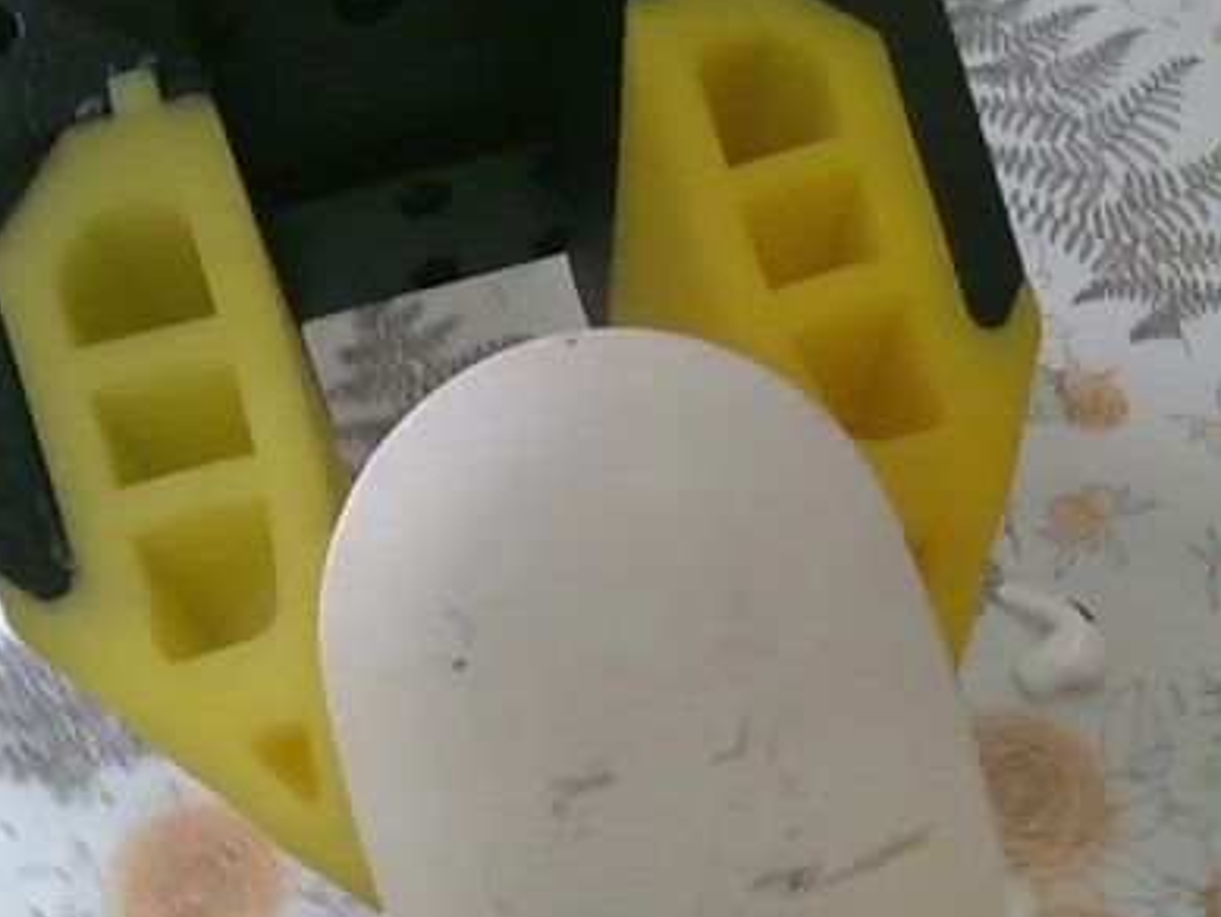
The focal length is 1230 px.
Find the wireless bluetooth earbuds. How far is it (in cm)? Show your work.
Location: (1062, 635)
Endpoints: (1029, 585), (1073, 692)
Size in pixels = √((1073 − 1029)² + (692 − 585)²) = 116 px
Physical size ≈ 2.8 cm
Distance from the camera = focal length × physical size ÷ size in pixels = 1230 × 2.8 ÷ 116 = 29.7 cm
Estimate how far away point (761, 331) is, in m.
0.097
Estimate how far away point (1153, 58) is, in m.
0.398
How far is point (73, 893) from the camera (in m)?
0.279
